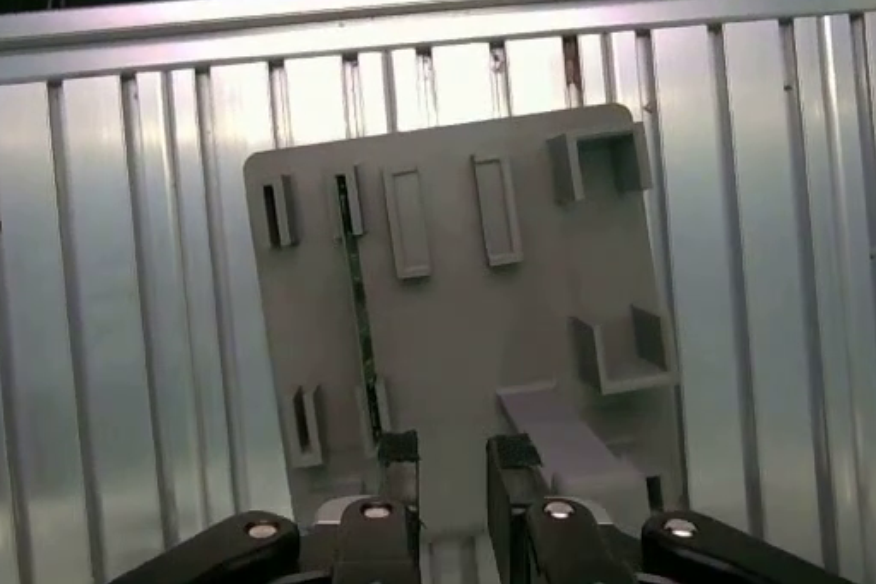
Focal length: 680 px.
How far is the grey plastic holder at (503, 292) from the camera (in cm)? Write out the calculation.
Real size ≈ 20.7 cm
Opposite edges: (273, 359), (659, 307)
Apparent size = sqrt((659 - 273)^2 + (359 - 307)^2) = 389 px
Depth = focal length * real size / apparent size = 680 * 20.7 / 389 = 36.2 cm
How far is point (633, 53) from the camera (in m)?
0.367
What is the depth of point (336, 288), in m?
0.357
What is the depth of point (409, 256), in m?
0.348
